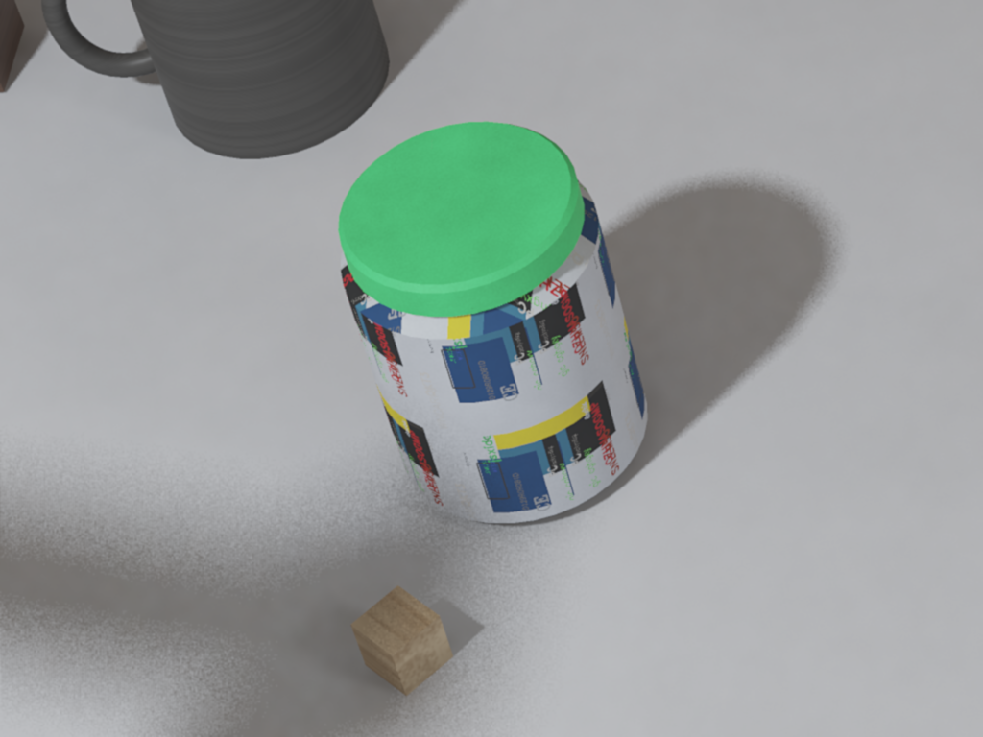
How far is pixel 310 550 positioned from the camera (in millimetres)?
1280

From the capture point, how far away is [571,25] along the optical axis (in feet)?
4.751

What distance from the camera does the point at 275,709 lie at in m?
1.232

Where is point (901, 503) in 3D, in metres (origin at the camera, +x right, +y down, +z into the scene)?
(0.139, 0.046, 1.237)

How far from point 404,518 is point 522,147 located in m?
0.145

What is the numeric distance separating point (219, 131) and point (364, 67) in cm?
6.2

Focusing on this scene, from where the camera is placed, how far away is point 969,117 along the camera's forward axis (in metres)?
1.363

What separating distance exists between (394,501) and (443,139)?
0.447ft

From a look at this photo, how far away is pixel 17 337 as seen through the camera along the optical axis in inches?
54.67

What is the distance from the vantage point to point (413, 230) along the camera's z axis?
3.959 ft

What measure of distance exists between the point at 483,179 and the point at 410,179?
2.6 centimetres

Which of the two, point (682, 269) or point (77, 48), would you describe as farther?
point (77, 48)

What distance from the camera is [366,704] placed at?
1.225 meters

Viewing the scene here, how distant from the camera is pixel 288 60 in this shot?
4.589ft

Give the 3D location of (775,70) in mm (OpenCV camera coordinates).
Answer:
(109, -115, 1404)

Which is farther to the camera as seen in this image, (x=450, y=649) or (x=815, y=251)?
(x=815, y=251)

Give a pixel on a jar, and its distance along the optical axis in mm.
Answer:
(491,321), 1195 mm
